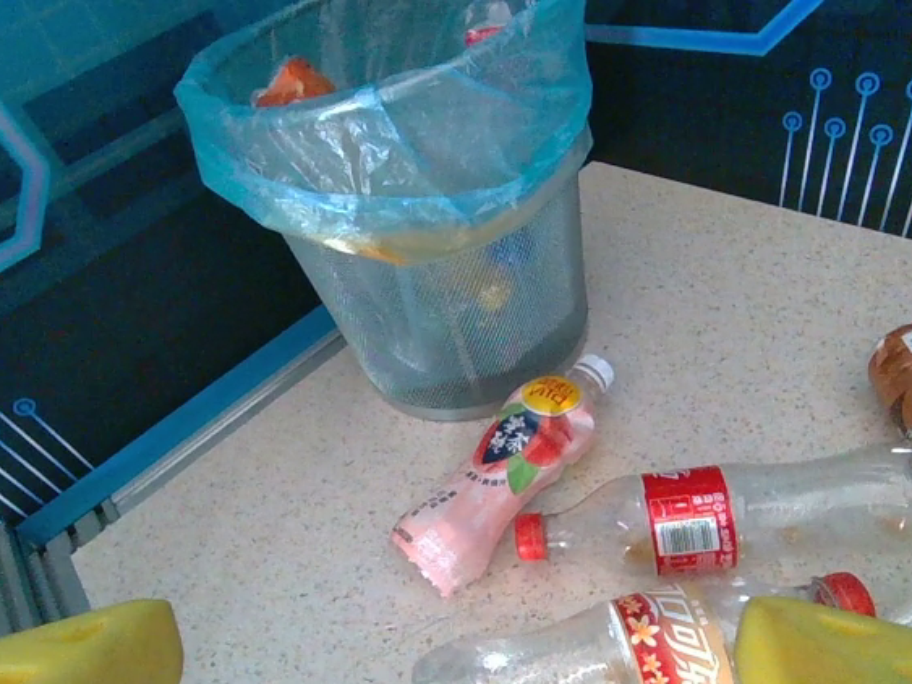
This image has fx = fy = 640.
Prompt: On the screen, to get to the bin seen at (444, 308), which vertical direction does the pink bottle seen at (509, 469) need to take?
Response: up

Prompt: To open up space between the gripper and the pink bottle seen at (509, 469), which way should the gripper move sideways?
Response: left

